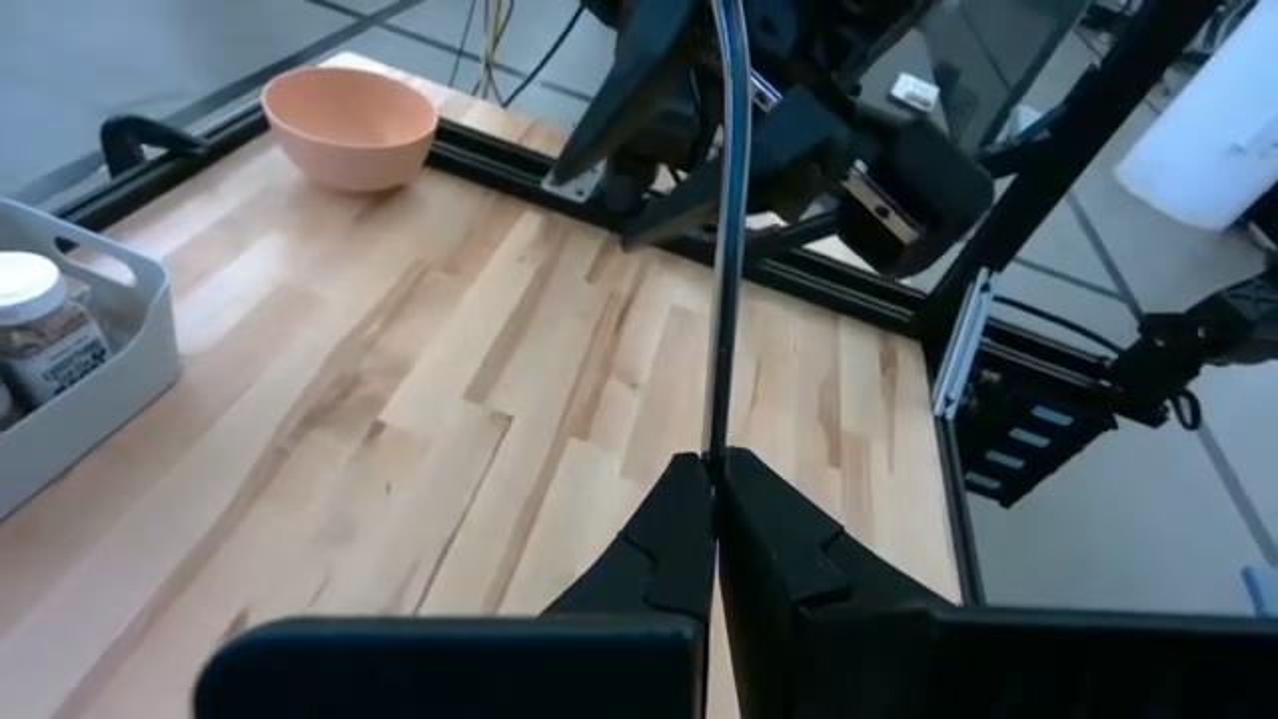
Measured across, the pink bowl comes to 5.5 in.
